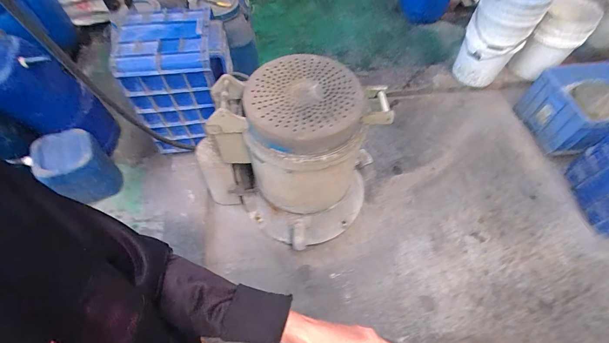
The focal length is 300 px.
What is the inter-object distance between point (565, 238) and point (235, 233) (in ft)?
5.34

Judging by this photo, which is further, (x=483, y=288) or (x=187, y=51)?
(x=483, y=288)

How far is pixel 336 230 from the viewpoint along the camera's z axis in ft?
4.83

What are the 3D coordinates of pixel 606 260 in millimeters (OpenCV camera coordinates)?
(1419, 418, 1421)

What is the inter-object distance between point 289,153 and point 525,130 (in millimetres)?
1630

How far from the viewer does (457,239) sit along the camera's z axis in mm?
1485

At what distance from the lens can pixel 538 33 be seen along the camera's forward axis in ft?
5.71

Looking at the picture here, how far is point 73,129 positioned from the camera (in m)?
1.57

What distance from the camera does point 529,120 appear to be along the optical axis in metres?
1.81

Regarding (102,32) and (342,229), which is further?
(102,32)

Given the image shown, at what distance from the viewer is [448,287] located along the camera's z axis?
4.475 feet

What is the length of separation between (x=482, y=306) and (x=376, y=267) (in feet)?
1.53

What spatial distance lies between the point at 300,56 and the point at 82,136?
49.88 inches

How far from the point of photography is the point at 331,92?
1053mm

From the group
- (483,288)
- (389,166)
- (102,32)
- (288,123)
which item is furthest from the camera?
(102,32)

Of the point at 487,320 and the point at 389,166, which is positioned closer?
the point at 487,320

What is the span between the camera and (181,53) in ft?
3.92

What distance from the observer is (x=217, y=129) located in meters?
1.04

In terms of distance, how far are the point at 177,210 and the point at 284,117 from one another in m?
0.92

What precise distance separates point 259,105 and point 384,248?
0.91 metres

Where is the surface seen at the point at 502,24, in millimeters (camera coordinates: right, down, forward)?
(1067, -793, 1632)

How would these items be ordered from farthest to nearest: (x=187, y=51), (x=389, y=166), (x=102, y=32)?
(x=102, y=32) > (x=389, y=166) > (x=187, y=51)

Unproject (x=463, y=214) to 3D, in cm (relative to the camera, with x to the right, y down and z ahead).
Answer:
(82.4, 22.1, 156.2)
